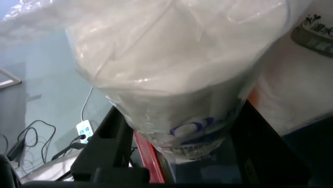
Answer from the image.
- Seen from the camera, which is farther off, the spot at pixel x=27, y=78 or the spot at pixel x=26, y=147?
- the spot at pixel x=27, y=78
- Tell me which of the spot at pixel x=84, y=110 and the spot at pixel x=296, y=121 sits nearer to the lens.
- the spot at pixel x=296, y=121
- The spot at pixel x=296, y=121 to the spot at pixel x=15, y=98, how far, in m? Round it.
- 1.7 meters
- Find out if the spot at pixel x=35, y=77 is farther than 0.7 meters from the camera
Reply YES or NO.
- YES
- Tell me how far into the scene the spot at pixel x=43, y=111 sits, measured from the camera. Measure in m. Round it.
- 1.2 meters
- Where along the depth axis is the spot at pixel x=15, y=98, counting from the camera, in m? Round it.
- 1.3 meters
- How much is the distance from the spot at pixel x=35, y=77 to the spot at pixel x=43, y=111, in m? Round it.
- 0.3 meters
